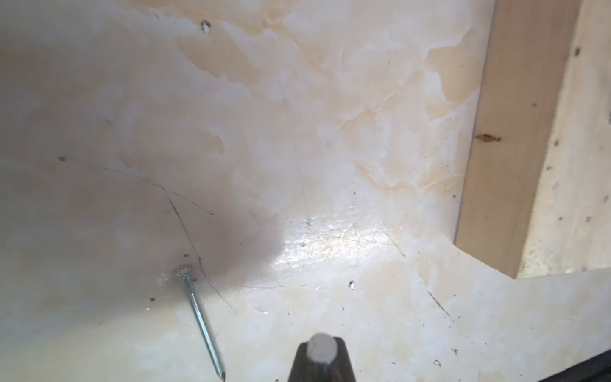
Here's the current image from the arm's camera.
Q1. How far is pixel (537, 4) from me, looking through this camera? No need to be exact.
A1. 12 centimeters

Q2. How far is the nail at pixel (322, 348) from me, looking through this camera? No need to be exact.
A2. 8 centimeters

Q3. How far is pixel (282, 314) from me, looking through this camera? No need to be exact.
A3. 14 centimeters

